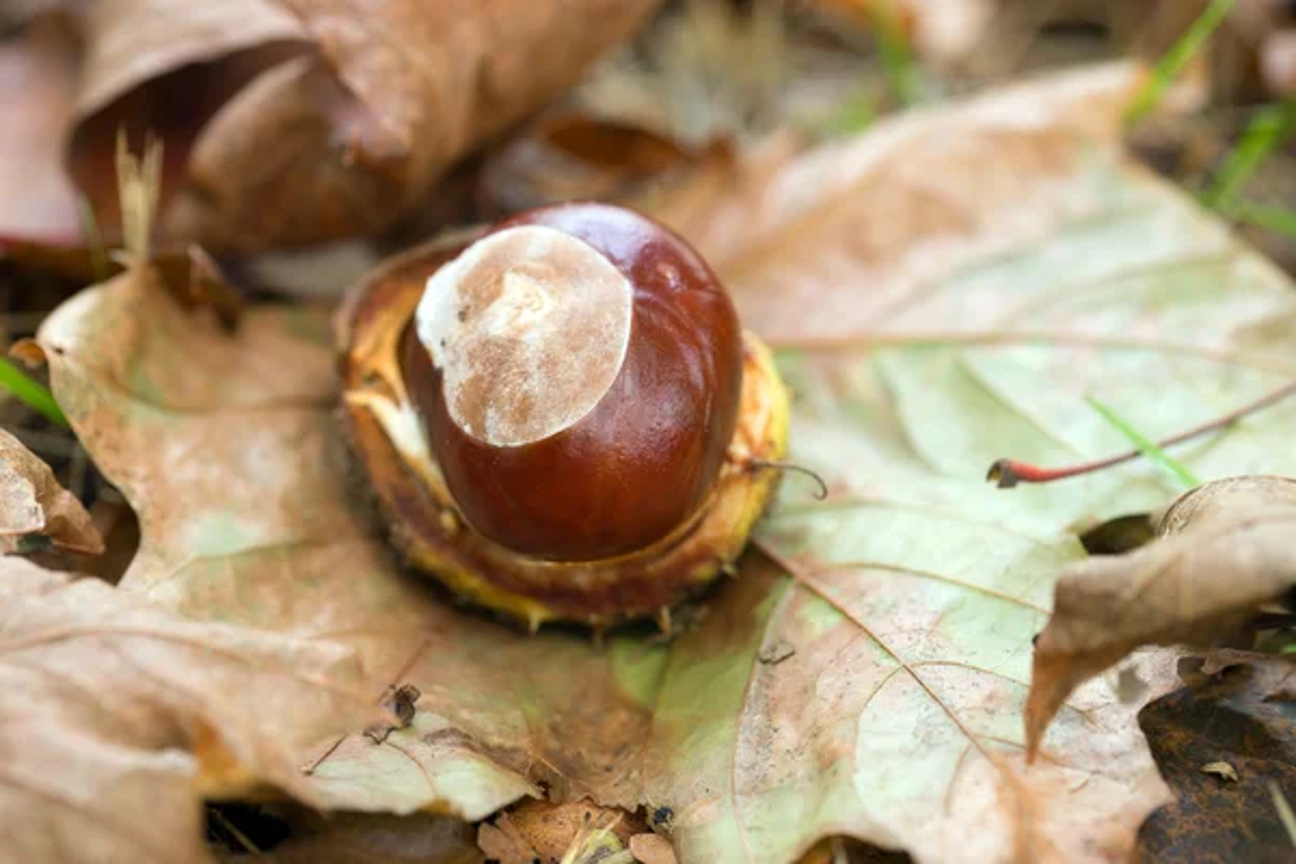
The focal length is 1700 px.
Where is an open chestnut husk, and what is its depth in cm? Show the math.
Position in the image: (562, 415)
Opposite edges: (346, 299), (757, 515)
Apparent span = √((757 − 346)² + (515 − 299)²) = 464 px
Physical span ≈ 4.5 cm
Depth = focal length × physical span ÷ apparent span = 1700 × 4.5 ÷ 464 = 16.5 cm
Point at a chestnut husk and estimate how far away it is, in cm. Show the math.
Position in the image: (500, 564)
Opposite edges: (344, 396), (733, 564)
Apparent span = √((733 − 344)² + (564 − 396)²) = 424 px
Physical span ≈ 4.4 cm
Depth = focal length × physical span ÷ apparent span = 1700 × 4.4 ÷ 424 = 17.6 cm
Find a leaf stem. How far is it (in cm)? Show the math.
Position in the image: (1048, 476)
Opposite edges: (992, 482), (1294, 392)
Apparent span = √((1294 − 992)² + (482 − 392)²) = 315 px
Physical span ≈ 3.2 cm
Depth = focal length × physical span ÷ apparent span = 1700 × 3.2 ÷ 315 = 17.3 cm
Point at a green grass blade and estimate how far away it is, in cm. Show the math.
Position in the image: (1145, 446)
Opposite edges: (1085, 398), (1199, 484)
Apparent span = √((1199 − 1085)² + (484 − 398)²) = 143 px
Physical span ≈ 1.5 cm
Depth = focal length × physical span ÷ apparent span = 1700 × 1.5 ÷ 143 = 17.8 cm
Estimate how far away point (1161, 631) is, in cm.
13.8
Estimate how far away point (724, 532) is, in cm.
17.2
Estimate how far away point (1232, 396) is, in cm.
18.5
